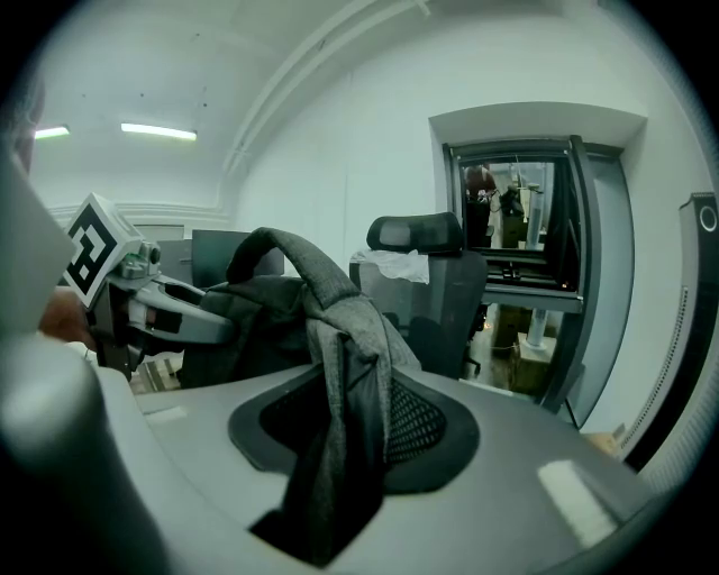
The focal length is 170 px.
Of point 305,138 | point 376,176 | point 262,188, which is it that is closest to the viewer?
point 376,176

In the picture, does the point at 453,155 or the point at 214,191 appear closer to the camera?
the point at 453,155

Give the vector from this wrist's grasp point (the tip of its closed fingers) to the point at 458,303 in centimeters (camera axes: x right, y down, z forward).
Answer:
(36.3, 1.8, 44.3)

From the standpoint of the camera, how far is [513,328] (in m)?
1.753

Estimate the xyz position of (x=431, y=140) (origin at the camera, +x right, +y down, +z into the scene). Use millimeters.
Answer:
(390, -758, 703)

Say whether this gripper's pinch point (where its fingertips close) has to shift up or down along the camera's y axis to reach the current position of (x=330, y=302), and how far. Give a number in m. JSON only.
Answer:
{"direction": "up", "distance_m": 0.041}

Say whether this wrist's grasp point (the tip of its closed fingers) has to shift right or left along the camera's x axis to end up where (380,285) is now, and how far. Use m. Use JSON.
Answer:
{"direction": "right", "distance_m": 0.098}

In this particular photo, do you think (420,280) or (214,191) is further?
(214,191)

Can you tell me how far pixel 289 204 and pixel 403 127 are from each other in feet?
4.356

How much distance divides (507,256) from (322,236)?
60.01 inches

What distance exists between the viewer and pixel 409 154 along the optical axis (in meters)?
0.784

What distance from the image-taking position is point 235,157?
2.415 metres

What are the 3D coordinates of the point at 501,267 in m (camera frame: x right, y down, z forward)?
(1.150, -0.128, 1.126)

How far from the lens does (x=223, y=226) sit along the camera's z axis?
3.152 metres

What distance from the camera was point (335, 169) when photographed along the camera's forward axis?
3.831ft

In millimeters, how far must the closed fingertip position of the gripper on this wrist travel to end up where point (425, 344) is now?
566

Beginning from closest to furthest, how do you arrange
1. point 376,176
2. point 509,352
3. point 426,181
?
point 426,181 < point 376,176 < point 509,352

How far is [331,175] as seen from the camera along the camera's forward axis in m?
1.199

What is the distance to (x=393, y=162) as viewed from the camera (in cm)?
85.3

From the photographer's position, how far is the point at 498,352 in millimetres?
1858

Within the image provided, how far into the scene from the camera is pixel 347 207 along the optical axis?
3.671ft

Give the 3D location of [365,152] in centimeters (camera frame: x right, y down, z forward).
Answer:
(5.0, -87.9, 96.9)

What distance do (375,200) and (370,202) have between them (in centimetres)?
4.2

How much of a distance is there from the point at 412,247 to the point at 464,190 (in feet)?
2.267

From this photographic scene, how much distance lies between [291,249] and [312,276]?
2.6 cm

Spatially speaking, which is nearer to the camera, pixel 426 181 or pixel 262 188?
pixel 426 181

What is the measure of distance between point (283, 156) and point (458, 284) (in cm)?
234.5
